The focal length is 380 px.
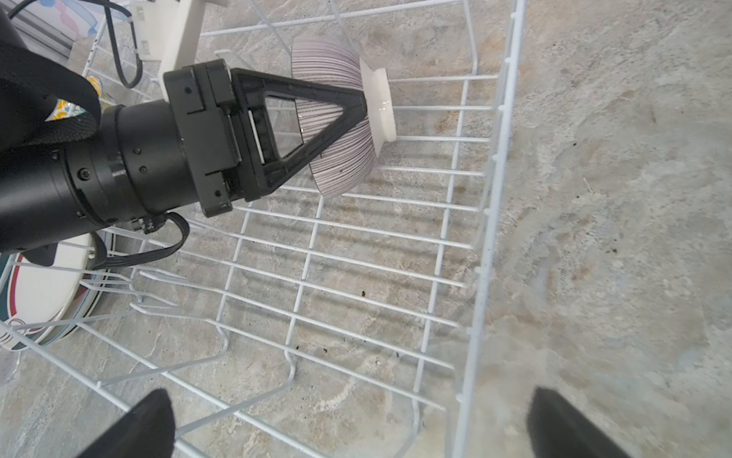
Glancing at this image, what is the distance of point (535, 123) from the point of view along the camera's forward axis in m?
0.293

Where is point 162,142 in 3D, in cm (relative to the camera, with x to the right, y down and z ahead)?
(-10.2, -4.1, 18.3)

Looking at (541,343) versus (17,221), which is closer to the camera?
(17,221)

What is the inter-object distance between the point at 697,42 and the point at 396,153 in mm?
223

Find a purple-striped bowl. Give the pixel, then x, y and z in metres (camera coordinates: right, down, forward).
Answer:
[350,165], at (-0.012, -0.041, 0.252)

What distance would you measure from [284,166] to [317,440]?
214 millimetres

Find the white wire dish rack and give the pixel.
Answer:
(482, 266)

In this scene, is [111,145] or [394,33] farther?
[394,33]

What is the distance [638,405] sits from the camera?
23.6cm

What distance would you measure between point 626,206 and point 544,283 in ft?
0.234

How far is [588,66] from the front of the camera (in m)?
0.286

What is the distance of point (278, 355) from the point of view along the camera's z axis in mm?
343

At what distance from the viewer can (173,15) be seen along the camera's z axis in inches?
7.56

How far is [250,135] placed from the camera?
0.633 ft

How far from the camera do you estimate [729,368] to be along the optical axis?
0.223 meters

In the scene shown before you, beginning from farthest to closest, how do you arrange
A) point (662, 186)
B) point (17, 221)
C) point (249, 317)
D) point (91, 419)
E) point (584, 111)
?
point (91, 419) > point (249, 317) > point (584, 111) > point (662, 186) > point (17, 221)

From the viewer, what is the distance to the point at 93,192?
179 mm

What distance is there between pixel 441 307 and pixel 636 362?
12.0 cm

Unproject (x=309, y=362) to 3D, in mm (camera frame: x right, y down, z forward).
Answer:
(-49, 104, 329)
